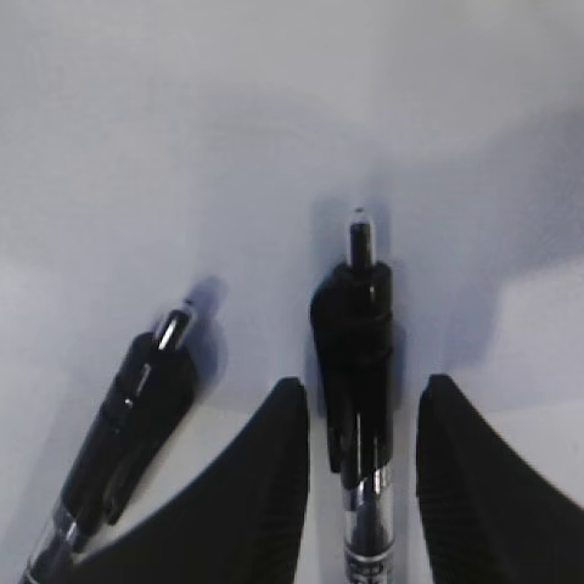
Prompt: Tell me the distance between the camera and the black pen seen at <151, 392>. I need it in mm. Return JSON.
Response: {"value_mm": 117}

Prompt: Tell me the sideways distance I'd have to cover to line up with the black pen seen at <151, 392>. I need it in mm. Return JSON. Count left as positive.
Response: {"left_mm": 41}

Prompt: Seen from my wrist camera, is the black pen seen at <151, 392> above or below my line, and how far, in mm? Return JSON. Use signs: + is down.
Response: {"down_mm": -3}

